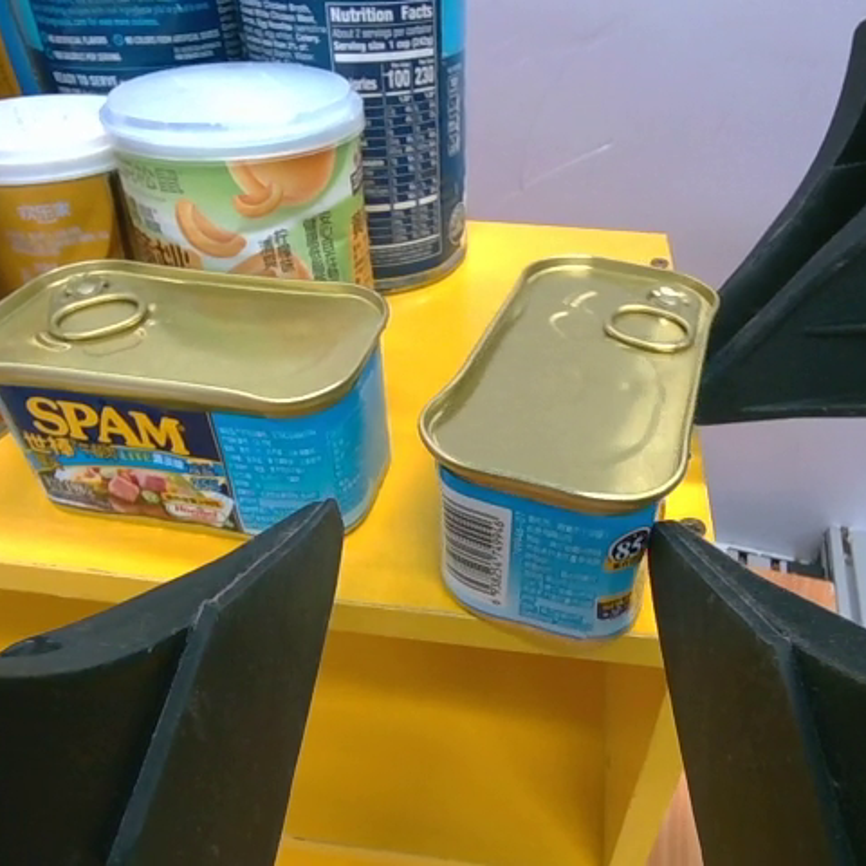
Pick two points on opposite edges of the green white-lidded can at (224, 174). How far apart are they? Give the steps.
True span ≈ 6.8 cm
Edges: (119, 174), (361, 174)
Span in the image = 361 - 119 = 242 px
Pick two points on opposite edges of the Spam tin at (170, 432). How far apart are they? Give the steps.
True span ≈ 7.0 cm
Edges: (162, 521), (187, 271)
Span in the image = √((187 - 162)² + (521 - 271)²) = 251 px
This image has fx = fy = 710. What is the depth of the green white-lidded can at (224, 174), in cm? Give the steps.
Depth = focal length × true span / span in the image = 710 × 6.8 / 242 = 20.0 cm
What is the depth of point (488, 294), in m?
0.294
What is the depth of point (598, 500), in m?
0.133
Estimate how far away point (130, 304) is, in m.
0.187
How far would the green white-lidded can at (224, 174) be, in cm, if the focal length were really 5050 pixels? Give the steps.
Depth = focal length × true span / span in the image = 5050 × 6.8 / 242 = 141.9 cm
